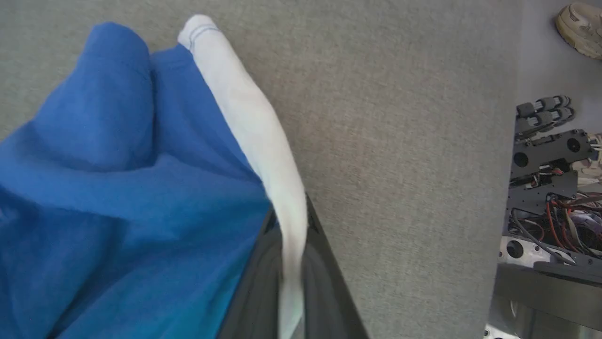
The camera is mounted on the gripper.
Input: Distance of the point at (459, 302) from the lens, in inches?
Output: around 5.9 inches
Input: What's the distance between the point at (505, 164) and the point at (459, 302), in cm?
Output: around 10.4 centimeters
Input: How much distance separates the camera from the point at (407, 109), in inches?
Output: around 6.1 inches
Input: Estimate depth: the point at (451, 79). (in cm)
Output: around 16.4 centimeters
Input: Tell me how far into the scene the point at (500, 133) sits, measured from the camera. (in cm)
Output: around 16.7 centimeters
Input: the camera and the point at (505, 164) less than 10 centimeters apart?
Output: nope
